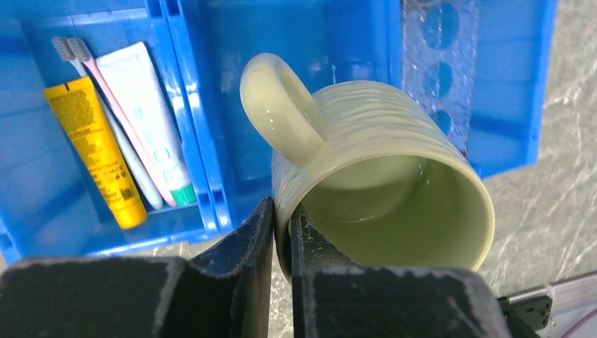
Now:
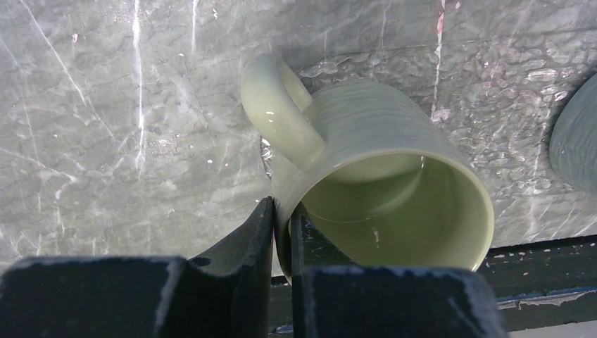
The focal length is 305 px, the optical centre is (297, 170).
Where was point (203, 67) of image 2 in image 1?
hidden
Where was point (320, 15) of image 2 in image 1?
hidden
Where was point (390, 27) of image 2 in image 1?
hidden
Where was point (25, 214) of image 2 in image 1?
out of view
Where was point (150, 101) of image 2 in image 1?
hidden
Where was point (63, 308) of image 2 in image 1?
on the gripper
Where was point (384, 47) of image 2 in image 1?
hidden
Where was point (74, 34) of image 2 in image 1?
hidden
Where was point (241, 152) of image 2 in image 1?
hidden
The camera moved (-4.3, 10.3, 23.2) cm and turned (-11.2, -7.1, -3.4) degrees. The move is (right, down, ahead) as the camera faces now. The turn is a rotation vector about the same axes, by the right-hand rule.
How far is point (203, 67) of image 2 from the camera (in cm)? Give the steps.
In image 1: hidden, so can't triangulate
Depth ≈ 17.5 cm
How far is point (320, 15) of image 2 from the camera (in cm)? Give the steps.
In image 1: hidden, so can't triangulate
Depth ≈ 16.5 cm
